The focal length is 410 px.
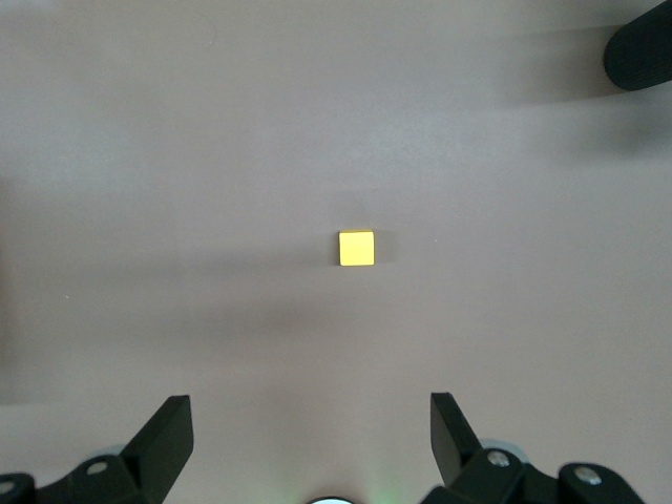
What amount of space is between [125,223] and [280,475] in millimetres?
518

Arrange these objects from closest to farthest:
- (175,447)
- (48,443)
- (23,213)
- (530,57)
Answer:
(175,447) < (530,57) < (23,213) < (48,443)

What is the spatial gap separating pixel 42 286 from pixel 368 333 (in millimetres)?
558

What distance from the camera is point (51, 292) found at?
2.249 ft

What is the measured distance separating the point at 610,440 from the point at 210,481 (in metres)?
0.717

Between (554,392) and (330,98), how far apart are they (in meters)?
0.616

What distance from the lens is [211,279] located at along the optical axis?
0.675 meters

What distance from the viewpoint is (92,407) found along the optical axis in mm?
719

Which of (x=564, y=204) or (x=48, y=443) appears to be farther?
(x=48, y=443)

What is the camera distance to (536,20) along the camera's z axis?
23.55 inches

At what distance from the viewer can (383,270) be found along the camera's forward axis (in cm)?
66.5

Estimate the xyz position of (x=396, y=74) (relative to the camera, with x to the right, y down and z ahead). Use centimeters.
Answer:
(8.8, -27.3, 61.5)

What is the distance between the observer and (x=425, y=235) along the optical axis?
2.147 feet

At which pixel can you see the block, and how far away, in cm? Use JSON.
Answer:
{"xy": [356, 248], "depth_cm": 61.5}

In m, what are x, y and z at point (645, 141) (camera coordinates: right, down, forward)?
(0.474, -0.174, 0.622)

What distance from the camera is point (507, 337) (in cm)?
67.8

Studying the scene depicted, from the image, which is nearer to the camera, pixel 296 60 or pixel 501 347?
pixel 296 60

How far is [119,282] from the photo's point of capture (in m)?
0.680
